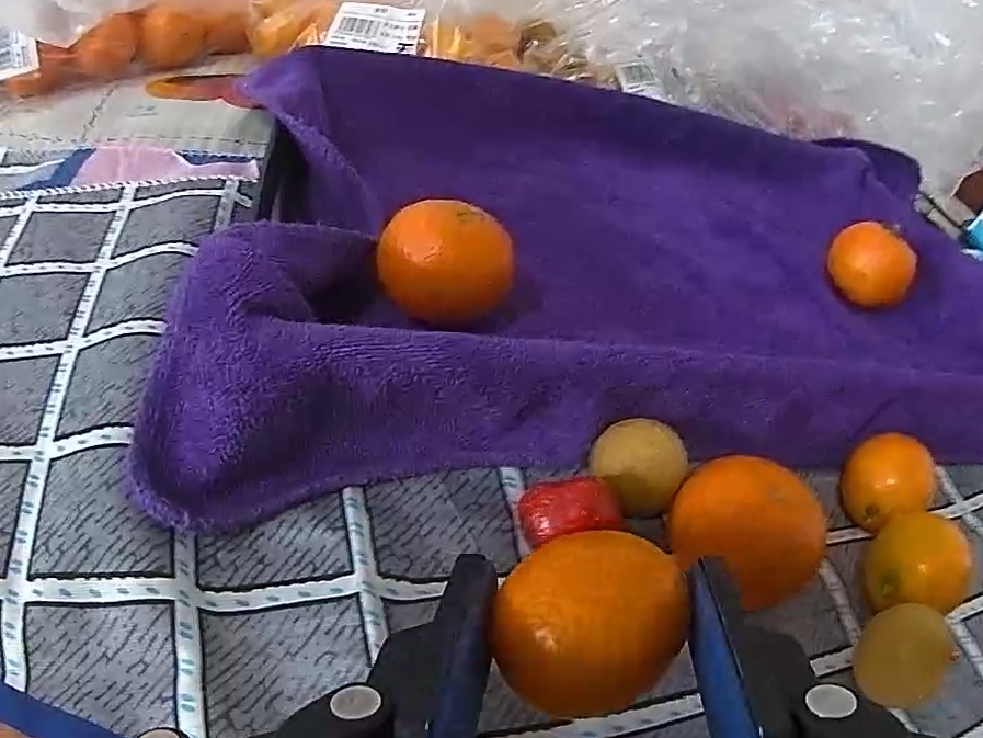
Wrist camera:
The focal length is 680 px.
Moving the purple towel at [671, 237] the greatest distance sideways to touch a side border, which border, left or right, would it touch? left
Pushing it toward the image centre, which direction does the purple towel at [671, 237] go: right or left? left
